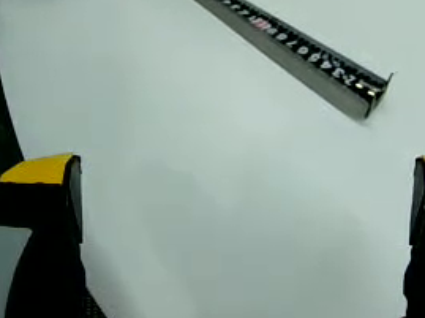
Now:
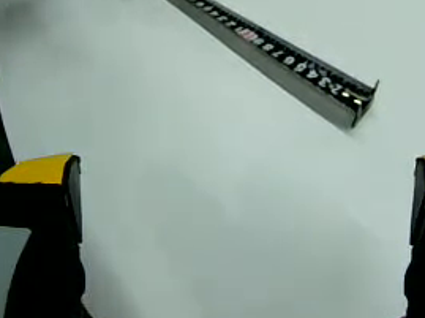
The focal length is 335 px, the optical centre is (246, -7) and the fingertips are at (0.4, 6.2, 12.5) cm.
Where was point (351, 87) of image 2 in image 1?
[365, 78]
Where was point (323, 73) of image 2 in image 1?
[336, 64]
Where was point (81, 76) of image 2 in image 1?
[86, 63]
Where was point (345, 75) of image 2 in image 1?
[358, 66]
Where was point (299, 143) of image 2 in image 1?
[312, 133]
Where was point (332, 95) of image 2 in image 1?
[346, 86]
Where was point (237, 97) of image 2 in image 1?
[250, 86]
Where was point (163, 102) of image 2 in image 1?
[174, 90]
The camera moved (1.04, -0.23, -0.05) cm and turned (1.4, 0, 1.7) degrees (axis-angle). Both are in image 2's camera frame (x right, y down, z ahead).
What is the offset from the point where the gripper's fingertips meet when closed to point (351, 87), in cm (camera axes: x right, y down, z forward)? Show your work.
In image 1: (365, 78)
Lens distortion: too large to triangulate
Depth by eye ≈ 19.3 cm
Right of the camera ≈ 6.4 cm
Down from the camera ≈ 5.7 cm
From the fingertips = (right, down, depth) - fingertips = (6.4, 5.7, 19.3) - (0.4, 6.2, 12.5) = (6.0, -0.5, 6.8) cm
Between the fingers? no
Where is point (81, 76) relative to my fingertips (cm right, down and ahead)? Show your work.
In image 1: (86, 63)
Lens distortion: too large to triangulate
Depth by eye ≈ 22.6 cm
Right of the camera ≈ -12.5 cm
Down from the camera ≈ 6.3 cm
From the fingertips = (right, down, depth) - fingertips = (-12.5, 6.3, 22.6) - (0.4, 6.2, 12.5) = (-12.9, 0.1, 10.1) cm
Between the fingers? no
